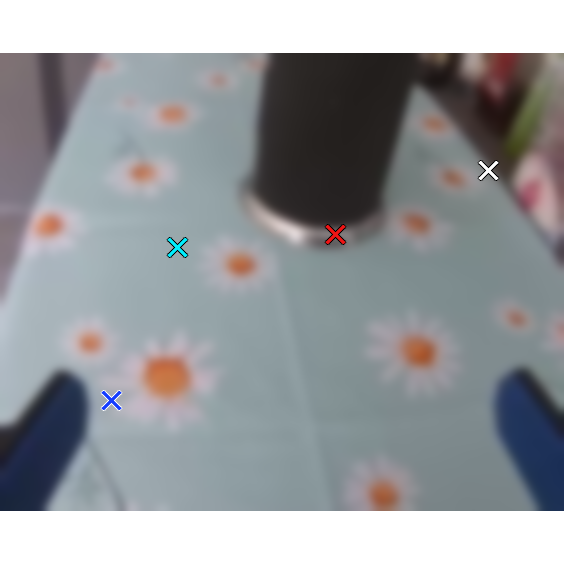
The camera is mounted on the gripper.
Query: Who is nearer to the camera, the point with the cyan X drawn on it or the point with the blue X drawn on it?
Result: The point with the blue X drawn on it.
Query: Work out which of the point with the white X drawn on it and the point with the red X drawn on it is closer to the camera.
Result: The point with the red X drawn on it is nearer.
